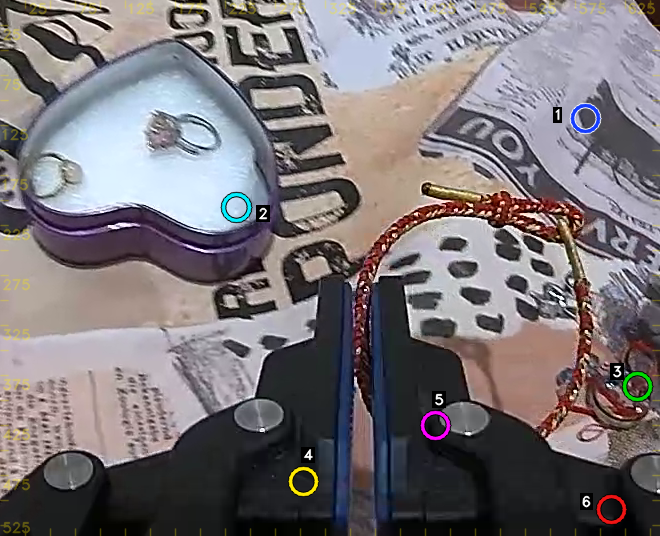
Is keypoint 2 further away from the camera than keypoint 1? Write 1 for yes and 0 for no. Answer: 0
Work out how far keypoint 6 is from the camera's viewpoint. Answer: Roughly 2.7 inches
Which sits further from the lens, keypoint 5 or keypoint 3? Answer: Keypoint 3
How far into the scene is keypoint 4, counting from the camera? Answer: Roughly 3.2 inches
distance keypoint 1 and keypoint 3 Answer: Roughly 6.4 inches
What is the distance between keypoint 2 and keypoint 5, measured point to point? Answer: Roughly 6.2 inches
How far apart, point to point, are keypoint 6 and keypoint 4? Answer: Roughly 1.6 inches
